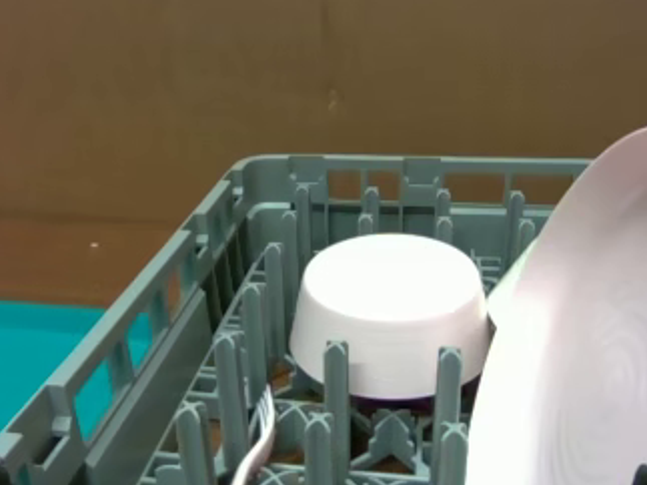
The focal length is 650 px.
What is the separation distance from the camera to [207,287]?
1.429 feet

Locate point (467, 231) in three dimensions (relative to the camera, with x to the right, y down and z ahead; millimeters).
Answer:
(117, -9, 527)

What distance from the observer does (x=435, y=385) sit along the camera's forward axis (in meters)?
0.327

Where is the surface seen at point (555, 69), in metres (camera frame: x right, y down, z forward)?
(0.193, -0.144, 0.542)

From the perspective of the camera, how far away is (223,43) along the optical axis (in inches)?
23.37

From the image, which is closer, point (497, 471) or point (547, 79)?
point (497, 471)

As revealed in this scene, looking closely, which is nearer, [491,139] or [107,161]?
[491,139]

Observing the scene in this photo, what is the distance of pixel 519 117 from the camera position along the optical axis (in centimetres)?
56.3

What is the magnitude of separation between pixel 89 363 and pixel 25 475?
0.053 meters

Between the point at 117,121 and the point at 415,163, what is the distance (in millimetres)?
313

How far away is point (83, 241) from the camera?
0.654 metres

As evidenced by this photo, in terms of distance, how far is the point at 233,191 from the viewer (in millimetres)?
491

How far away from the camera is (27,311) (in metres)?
0.493

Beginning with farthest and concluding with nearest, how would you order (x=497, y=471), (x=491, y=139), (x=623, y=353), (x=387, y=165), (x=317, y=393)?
(x=491, y=139) > (x=387, y=165) > (x=317, y=393) > (x=497, y=471) > (x=623, y=353)

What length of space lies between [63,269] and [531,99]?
44.4 centimetres

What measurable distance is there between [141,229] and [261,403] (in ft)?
1.180

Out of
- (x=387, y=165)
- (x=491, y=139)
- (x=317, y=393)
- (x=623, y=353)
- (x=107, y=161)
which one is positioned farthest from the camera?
(x=107, y=161)

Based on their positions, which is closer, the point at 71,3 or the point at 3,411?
the point at 3,411

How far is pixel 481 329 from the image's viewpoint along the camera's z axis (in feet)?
1.106

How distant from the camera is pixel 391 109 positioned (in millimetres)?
584

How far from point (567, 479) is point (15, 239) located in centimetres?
58.9

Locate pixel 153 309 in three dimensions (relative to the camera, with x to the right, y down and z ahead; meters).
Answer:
(-0.092, 0.036, 0.352)

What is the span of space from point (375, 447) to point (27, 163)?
53.4cm
